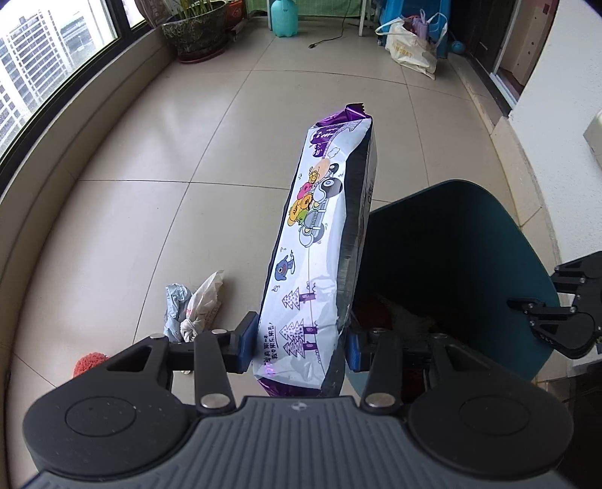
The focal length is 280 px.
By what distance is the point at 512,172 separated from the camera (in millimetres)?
613

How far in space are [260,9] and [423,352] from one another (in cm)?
169.8

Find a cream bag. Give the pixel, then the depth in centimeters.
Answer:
[412,51], 82.4 centimeters

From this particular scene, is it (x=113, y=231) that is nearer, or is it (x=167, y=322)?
(x=167, y=322)

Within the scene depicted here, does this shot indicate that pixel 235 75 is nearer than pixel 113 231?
No

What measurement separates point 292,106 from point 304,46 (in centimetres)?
49.9

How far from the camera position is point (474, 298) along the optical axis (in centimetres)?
36.7

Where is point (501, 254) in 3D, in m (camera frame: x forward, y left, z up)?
(0.284, -0.248, -0.006)

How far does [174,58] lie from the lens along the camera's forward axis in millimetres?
997

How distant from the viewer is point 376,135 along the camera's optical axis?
0.705 meters

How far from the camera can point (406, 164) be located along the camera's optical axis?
0.656 metres

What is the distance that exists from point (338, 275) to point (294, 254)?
0.024 meters

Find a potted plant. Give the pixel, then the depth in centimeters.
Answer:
[199, 34], 85.1 centimeters

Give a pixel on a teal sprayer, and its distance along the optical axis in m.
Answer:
(284, 16), 0.953 m

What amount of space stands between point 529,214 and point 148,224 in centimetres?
94.1

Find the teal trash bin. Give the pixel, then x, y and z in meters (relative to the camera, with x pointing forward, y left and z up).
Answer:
(470, 240), at (0.321, -0.222, 0.011)

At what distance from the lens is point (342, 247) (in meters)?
0.123

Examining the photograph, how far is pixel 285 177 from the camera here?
2.090ft

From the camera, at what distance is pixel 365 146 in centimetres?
13.6

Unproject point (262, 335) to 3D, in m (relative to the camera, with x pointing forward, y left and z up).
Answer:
(0.126, 0.018, -0.040)

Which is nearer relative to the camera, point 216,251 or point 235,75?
point 216,251
